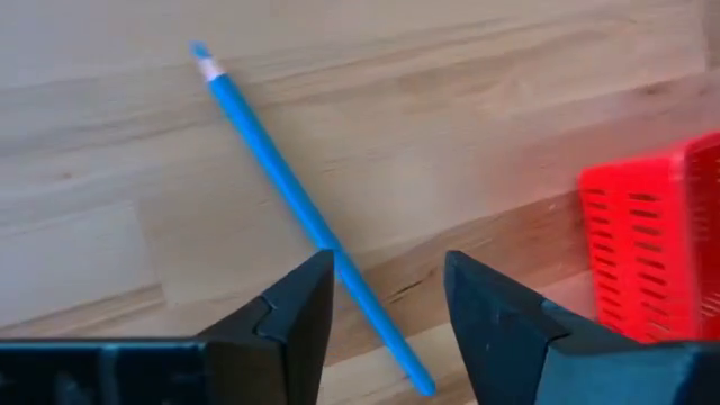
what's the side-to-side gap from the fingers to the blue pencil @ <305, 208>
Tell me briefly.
3.3 centimetres to the left, approximately.
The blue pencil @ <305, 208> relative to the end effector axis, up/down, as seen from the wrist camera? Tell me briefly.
Should be 0.5 centimetres up.
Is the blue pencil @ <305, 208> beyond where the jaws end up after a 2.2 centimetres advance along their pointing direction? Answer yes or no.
Yes
